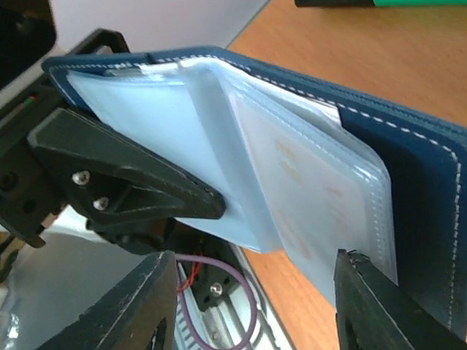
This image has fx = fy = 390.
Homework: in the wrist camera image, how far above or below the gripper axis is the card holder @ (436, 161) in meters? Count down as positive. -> -0.036
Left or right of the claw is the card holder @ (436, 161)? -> right
